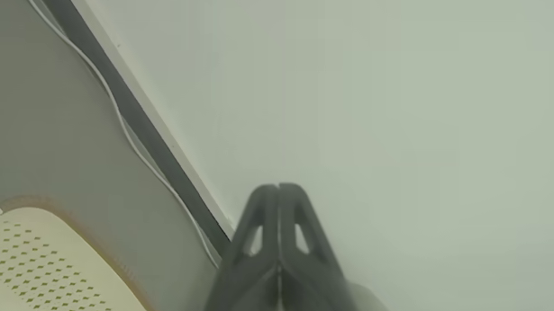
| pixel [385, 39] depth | 69.7 cm. |
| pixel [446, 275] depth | 93.7 cm. |
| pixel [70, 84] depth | 74.7 cm. |
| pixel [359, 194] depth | 86.5 cm. |
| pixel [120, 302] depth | 52.5 cm. |
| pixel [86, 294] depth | 52.4 cm. |
